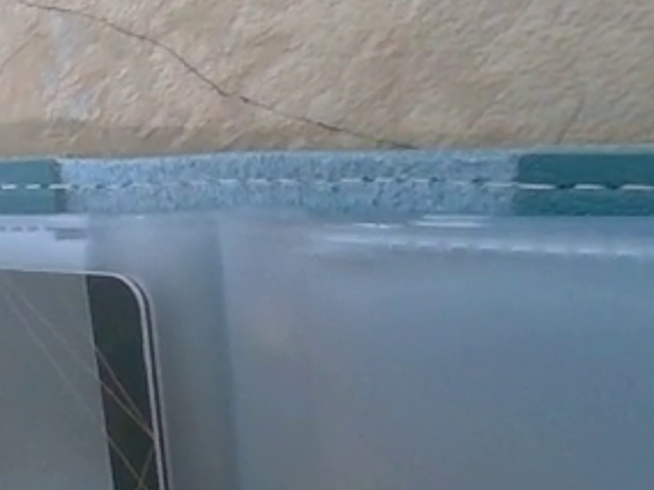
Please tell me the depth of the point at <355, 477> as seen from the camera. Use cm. 7.8 centimeters
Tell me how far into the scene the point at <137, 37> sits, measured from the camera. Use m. 0.085 meters
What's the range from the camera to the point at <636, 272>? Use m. 0.065 meters
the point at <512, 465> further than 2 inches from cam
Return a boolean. true
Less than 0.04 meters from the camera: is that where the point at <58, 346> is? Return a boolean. false
